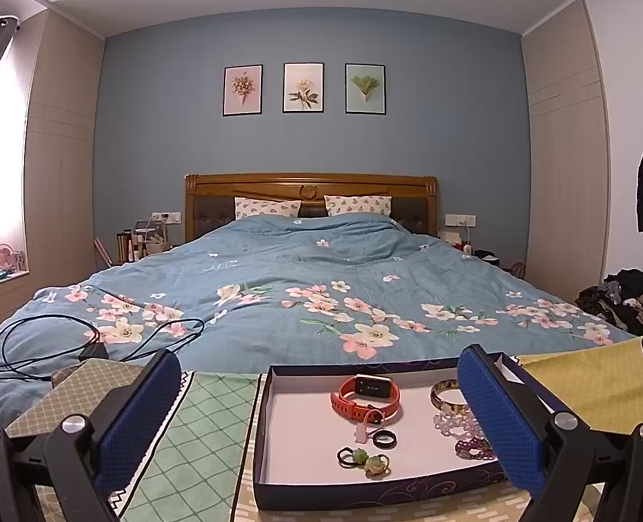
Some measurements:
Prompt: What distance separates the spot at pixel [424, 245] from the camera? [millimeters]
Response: Its depth is about 1945mm.

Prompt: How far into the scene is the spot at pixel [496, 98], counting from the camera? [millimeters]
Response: Somewhere near 2267mm.

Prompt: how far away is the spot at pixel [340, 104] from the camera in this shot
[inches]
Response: The depth is 90.8in.

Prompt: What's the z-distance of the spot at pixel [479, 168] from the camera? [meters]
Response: I'd estimate 2.376m.

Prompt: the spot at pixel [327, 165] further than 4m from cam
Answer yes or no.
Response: No.

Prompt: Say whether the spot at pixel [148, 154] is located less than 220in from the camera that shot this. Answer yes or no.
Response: Yes.

